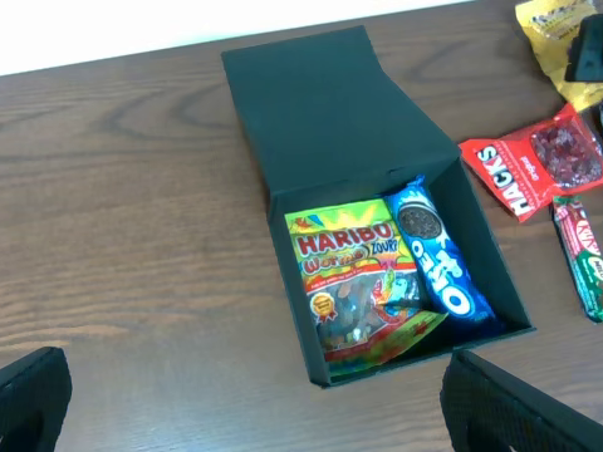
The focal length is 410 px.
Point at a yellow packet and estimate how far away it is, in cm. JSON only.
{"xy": [544, 29], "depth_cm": 53.4}
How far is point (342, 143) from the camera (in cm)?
43.5
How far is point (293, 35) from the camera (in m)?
0.56
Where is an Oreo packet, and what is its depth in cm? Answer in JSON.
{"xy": [457, 299], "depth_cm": 40.7}
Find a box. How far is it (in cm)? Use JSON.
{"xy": [343, 138], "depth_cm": 43.9}
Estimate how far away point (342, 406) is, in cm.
41.4
